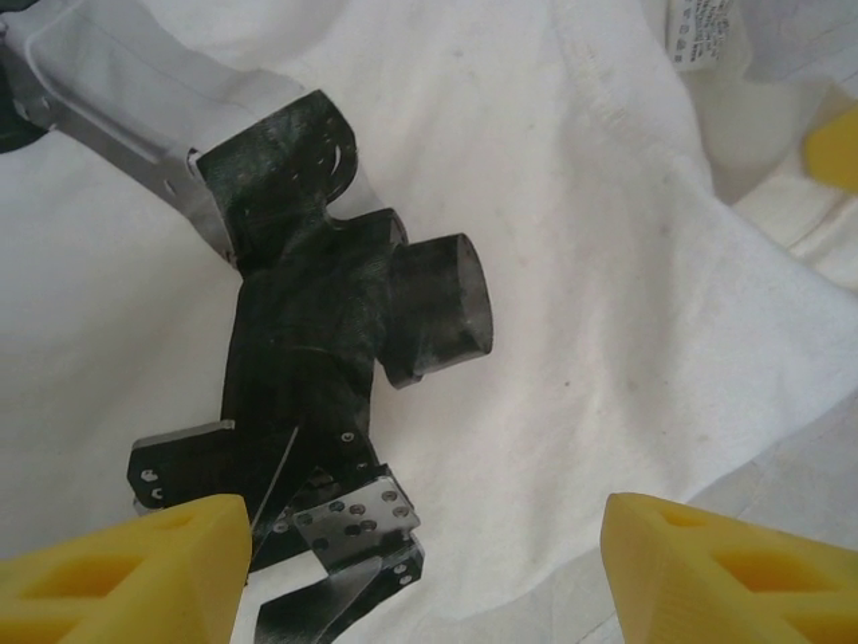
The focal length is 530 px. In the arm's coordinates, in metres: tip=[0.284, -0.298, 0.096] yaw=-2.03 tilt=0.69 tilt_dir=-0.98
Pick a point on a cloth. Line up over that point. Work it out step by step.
Cloth: at (111, 345)
Going straight down, the gripper lands at: (331, 469)
Gap right in the picture ≈ -0.062 m
Gap up in the picture ≈ 0.036 m
Picture right, in the arm's axes = (cos(yaw), sin(yaw)) = (cos(-2.03), sin(-2.03)) = (-0.443, -0.896)
Picture up, in the arm's axes = (-sin(yaw), cos(yaw)) = (0.896, -0.443)
Move = gap right * picture right + gap up * picture up = -0.062 * (-0.443, -0.896) + 0.036 * (0.896, -0.443) = (0.060, 0.040) m
Target = tip + move = (0.284, -0.298) + (0.060, 0.040) = (0.344, -0.258) m
Distance to move = sqrt(0.060^2 + 0.040^2) = 0.072 m
Lined up before moving (within 0.02 m)? 0.072 >= 0.02, so no
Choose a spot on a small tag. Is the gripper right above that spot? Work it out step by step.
Small tag: at (699, 23)
Going straight down, the gripper lands at: (331, 469)
Gap right in the picture ≈ 0.158 m
Gap up in the picture ≈ 0.185 m
Picture right, in the arm's axes = (cos(yaw), sin(yaw)) = (cos(-2.03), sin(-2.03)) = (-0.443, -0.896)
Picture up, in the arm's axes = (-sin(yaw), cos(yaw)) = (0.896, -0.443)
Move = gap right * picture right + gap up * picture up = 0.158 * (-0.443, -0.896) + 0.185 * (0.896, -0.443) = (0.096, -0.224) m
Target = tip + move = (0.284, -0.298) + (0.096, -0.224) = (0.380, -0.522) m
Distance to move = sqrt(0.096^2 + (-0.224)^2) = 0.244 m
Lined up (within 0.02 m)? 0.244 >= 0.02, so no
